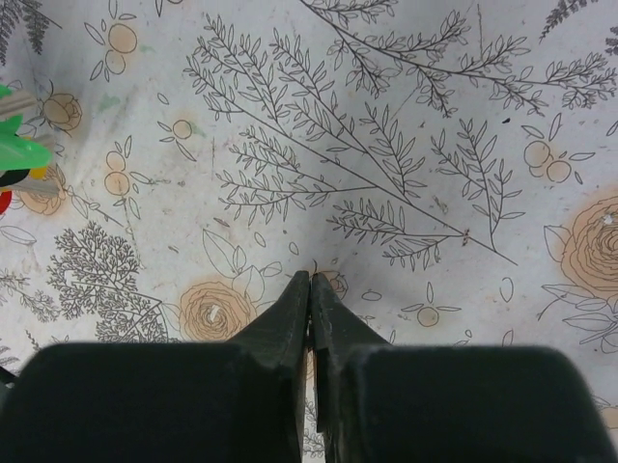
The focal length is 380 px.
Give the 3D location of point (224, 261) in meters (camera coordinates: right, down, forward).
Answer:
(-0.040, 0.012, 0.171)

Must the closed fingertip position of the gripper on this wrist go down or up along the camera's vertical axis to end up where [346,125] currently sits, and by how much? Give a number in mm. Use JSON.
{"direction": "up", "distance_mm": 61}

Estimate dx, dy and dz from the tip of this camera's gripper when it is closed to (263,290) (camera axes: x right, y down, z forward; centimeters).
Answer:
(-2.2, 0.6, 2.2)

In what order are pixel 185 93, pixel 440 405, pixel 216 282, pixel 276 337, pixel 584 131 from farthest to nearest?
pixel 216 282, pixel 185 93, pixel 584 131, pixel 276 337, pixel 440 405

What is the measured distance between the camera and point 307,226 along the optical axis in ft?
0.525

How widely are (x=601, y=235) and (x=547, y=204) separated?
0.077ft

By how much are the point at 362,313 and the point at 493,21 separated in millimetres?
122

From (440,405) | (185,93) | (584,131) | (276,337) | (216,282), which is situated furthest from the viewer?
(216,282)

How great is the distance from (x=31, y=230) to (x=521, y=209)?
0.733ft

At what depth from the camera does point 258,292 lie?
17.2cm

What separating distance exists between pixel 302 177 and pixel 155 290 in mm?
91

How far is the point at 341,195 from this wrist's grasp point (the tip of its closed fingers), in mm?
38

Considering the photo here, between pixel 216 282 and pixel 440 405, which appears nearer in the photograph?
pixel 440 405

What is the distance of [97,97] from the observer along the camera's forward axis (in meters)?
0.161

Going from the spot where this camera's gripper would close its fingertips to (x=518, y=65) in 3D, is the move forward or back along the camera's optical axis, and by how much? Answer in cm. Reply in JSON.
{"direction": "back", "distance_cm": 1.8}

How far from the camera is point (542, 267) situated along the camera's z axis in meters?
0.148

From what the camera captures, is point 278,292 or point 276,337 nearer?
point 276,337

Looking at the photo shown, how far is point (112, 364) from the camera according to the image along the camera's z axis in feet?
0.110

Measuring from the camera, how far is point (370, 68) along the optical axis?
0.140 metres

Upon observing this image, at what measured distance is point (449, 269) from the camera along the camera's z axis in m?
0.155

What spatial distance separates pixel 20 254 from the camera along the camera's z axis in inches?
7.49

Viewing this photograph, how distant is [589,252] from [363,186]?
0.090 m

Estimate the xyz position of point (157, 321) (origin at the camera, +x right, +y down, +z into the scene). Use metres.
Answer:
(-0.077, 0.043, 0.186)

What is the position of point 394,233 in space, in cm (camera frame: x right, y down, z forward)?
(3.3, -0.1, 15.5)

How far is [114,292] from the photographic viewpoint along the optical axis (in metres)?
0.186

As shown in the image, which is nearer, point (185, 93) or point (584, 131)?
point (584, 131)

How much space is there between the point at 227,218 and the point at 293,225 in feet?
0.097
